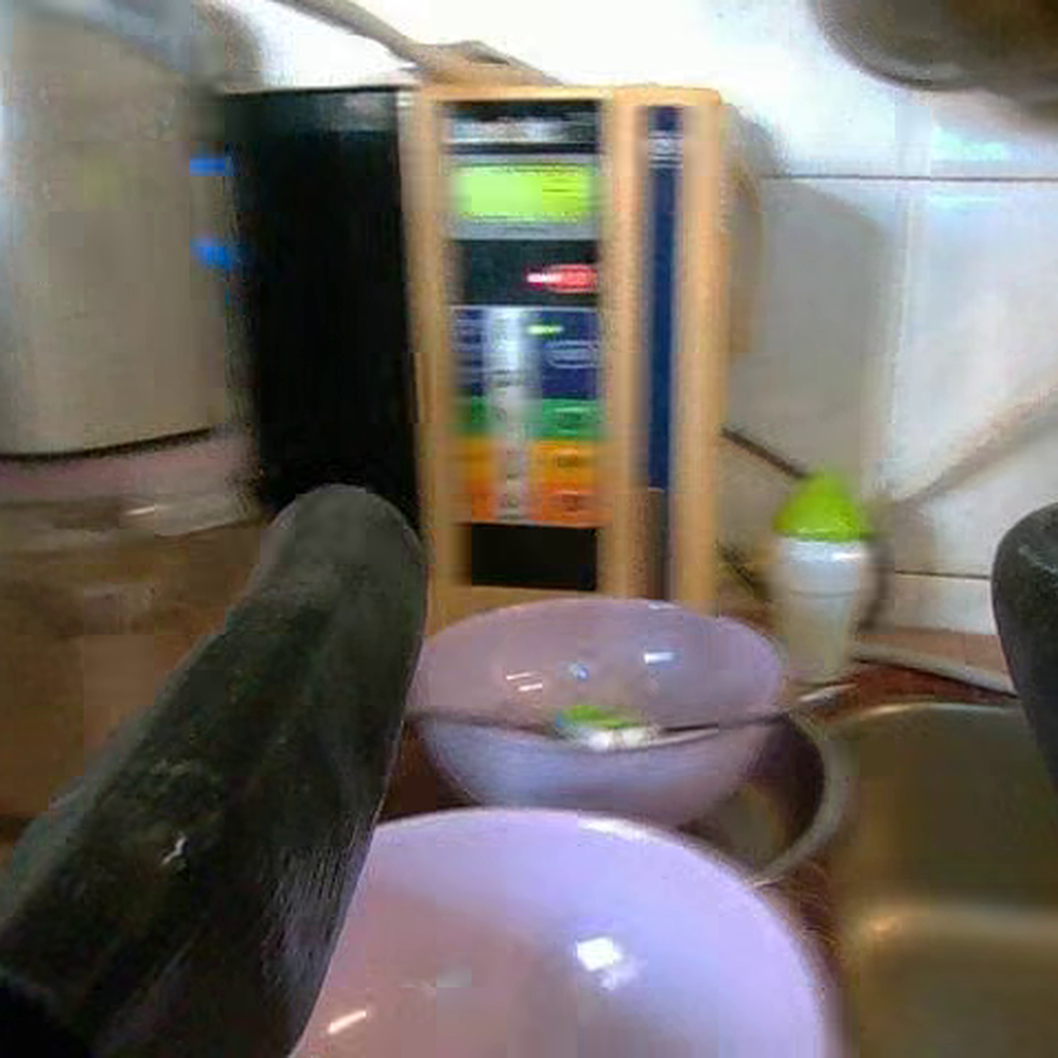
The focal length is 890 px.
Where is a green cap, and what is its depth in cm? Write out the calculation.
Location: (821, 512)
Edge pixels: (781, 506), (858, 506)
Apparent size = 858 - 781 = 77 px
Physical size ≈ 4.0 cm
Distance = focal length × physical size / apparent size = 890 × 4.0 / 77 = 46.2 cm
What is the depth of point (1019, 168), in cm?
49.9
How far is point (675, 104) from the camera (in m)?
0.361
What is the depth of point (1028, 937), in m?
0.493
